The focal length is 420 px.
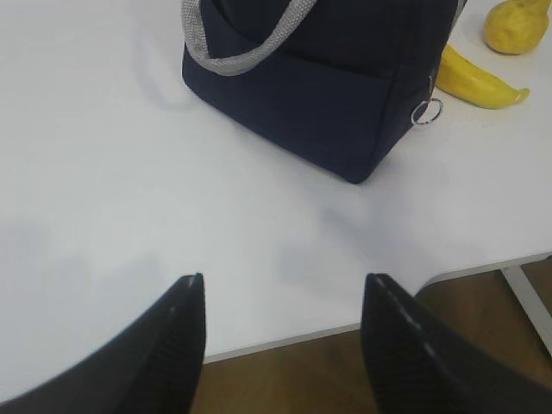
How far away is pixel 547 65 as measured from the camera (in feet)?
1.647

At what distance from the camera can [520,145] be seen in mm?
414

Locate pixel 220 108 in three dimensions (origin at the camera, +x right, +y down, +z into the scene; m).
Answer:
(-0.053, -0.080, 0.402)

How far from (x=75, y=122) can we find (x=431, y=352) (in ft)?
1.243

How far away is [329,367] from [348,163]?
647mm

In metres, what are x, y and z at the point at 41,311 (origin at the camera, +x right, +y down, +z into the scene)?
(-0.149, 0.075, 0.272)

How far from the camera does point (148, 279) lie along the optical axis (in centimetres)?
29.2

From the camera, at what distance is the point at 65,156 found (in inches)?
14.01

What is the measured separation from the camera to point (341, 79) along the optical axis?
0.953 ft

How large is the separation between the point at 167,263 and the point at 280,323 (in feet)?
0.295

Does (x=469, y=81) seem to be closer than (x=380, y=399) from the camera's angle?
No

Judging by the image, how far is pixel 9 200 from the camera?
1.059ft

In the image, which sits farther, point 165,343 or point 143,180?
point 143,180

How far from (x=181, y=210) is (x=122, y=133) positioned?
10.3cm

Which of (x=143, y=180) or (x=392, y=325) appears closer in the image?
(x=392, y=325)

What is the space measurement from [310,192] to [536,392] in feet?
0.950

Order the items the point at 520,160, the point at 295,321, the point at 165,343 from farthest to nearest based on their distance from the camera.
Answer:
the point at 520,160
the point at 295,321
the point at 165,343

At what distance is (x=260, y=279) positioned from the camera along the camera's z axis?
0.299m

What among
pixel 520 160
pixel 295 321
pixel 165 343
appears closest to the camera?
pixel 165 343

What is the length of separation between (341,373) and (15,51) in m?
0.771

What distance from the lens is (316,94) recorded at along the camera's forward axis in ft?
1.016

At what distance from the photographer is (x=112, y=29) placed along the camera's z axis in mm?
480

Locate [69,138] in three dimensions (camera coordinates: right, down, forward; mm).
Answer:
(-178, -47, 369)
